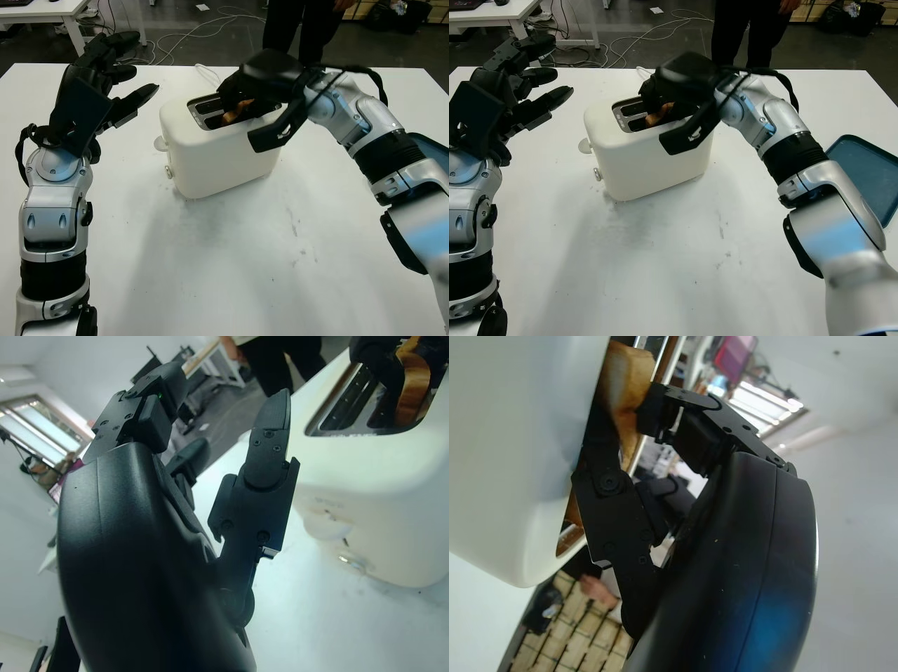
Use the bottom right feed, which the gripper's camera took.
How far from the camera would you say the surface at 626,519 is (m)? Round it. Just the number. 0.08
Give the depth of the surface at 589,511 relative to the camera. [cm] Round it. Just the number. 8
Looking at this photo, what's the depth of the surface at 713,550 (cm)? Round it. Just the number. 6
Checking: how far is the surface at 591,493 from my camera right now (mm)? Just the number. 80
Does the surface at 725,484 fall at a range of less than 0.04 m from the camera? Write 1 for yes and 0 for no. 0
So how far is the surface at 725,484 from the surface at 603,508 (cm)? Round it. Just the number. 4
